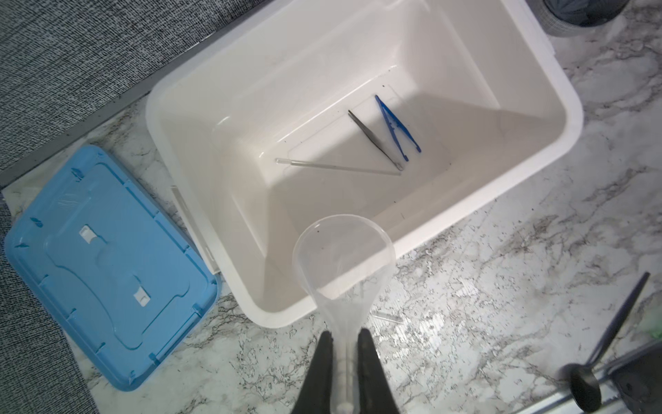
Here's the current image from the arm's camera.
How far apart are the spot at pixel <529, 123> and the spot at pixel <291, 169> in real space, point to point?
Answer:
About 11.9 in, straight-line.
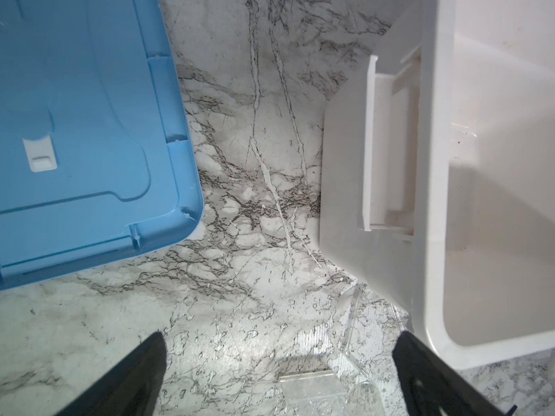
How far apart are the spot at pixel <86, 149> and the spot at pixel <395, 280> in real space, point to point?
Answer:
About 10.8 in, straight-line.
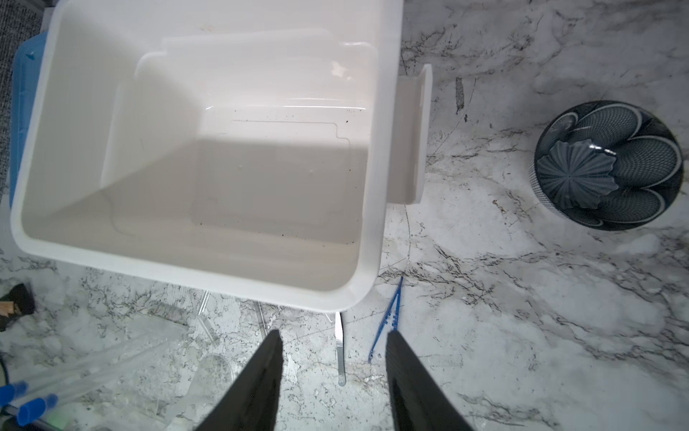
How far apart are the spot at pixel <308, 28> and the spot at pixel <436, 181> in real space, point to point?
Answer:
About 8.5 in, straight-line.
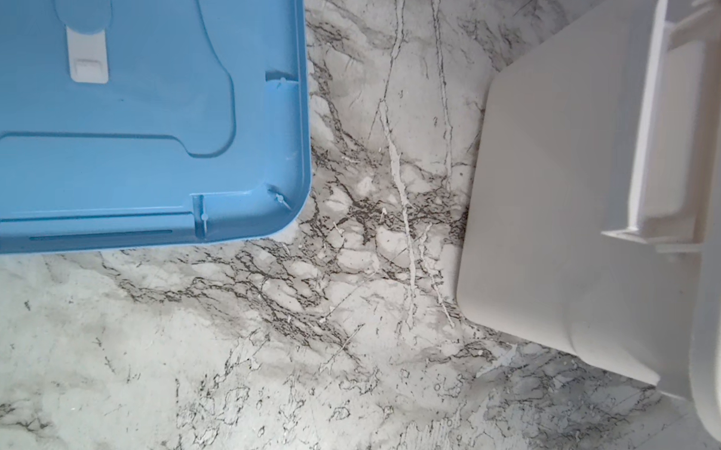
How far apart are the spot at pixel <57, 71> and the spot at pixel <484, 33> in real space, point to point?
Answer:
About 12.0 in, straight-line.
